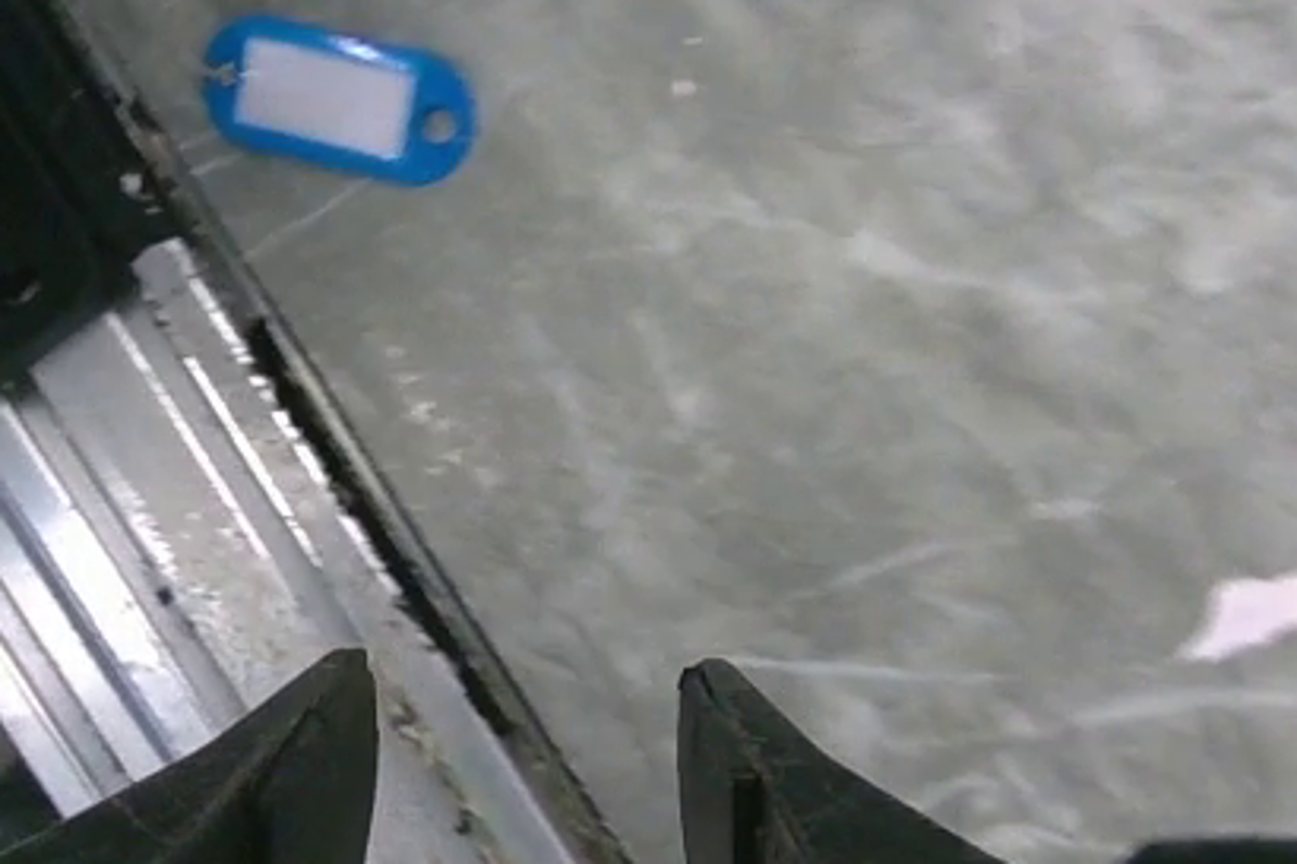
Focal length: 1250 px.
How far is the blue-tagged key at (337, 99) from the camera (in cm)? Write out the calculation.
True span ≈ 4.8 cm
Edges: (205, 69), (474, 130)
Apparent span = √((474 - 205)² + (130 - 69)²) = 276 px
Distance = focal length × true span / apparent span = 1250 × 4.8 / 276 = 21.7 cm
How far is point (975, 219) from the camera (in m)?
0.200
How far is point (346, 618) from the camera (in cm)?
23.3
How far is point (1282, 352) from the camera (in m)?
0.195
